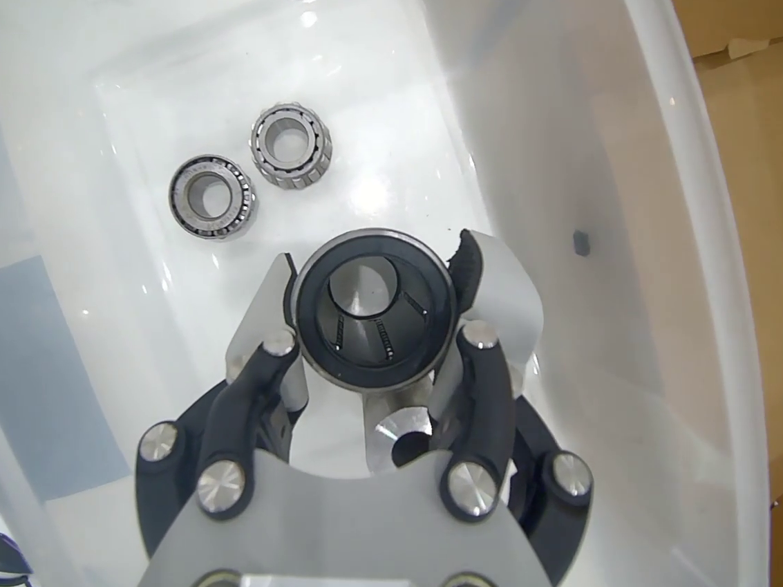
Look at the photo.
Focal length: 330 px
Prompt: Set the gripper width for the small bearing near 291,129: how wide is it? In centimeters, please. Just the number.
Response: 3.5

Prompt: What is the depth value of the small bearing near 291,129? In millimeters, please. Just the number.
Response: 158

